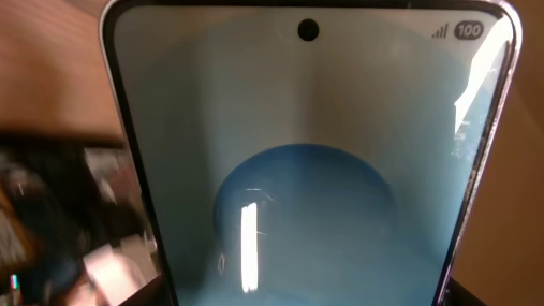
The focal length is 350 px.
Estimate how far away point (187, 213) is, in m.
0.08
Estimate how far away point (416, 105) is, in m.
0.07
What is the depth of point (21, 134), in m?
0.41
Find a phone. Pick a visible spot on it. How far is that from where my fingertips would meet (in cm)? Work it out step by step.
Where the fingertips would meet: pixel (304, 294), depth ≈ 9.5 cm
Phone: pixel (310, 101), depth ≈ 6.7 cm
Ahead = object depth − fingertip depth = 6.7 − 9.5 = -2.8 cm
Right of the fingertips ≈ 0.2 cm
Down from the fingertips ≈ -4.7 cm
Straight-line distance = √(ahead² + right² + down²) = √((-2.8)² + 0.2² + (-4.7)²) = 5.5 cm
